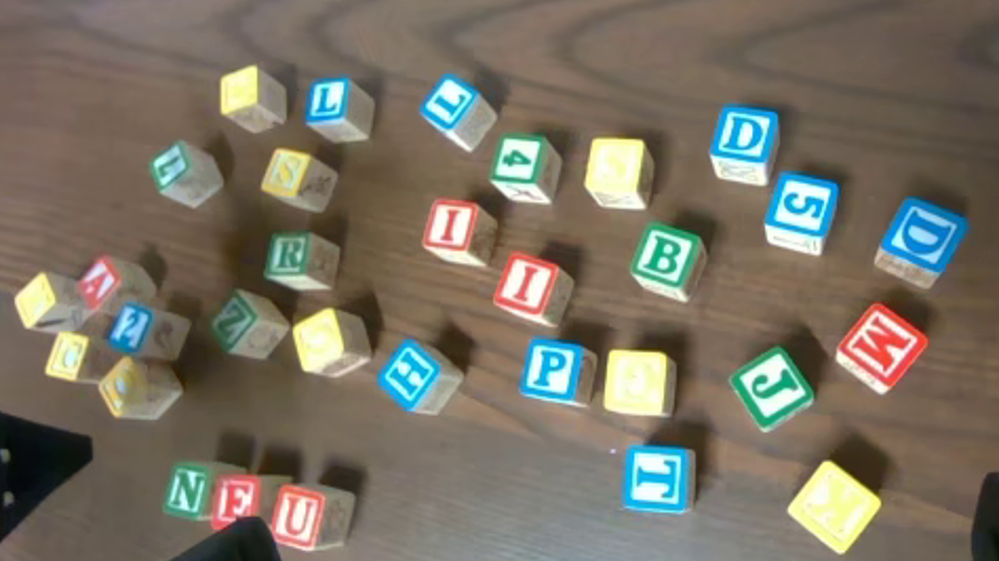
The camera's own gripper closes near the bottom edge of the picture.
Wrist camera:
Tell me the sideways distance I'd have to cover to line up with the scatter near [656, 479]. Right 1.0 inches
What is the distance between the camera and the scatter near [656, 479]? 13.0 inches
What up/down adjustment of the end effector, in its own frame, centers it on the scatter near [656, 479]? Down 5.7 inches
